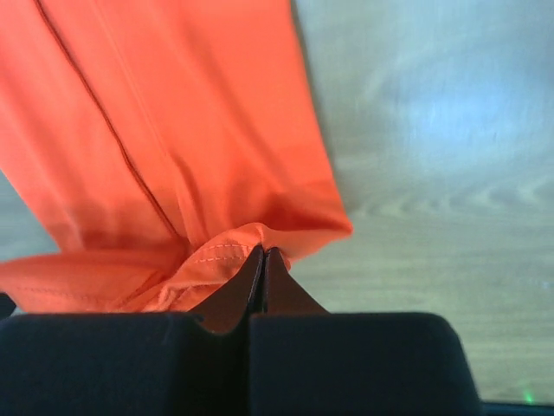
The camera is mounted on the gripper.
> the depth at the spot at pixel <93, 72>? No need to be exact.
19 centimeters.
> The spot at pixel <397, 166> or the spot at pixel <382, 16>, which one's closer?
The spot at pixel <382, 16>.
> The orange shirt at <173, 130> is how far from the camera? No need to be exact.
20 centimeters.
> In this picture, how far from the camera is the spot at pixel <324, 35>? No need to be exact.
16 centimeters.
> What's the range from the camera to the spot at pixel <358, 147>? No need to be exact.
19 centimeters.
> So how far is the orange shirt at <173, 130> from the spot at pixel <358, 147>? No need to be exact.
11 centimeters.
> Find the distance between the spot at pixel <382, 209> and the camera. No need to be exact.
20 centimeters.
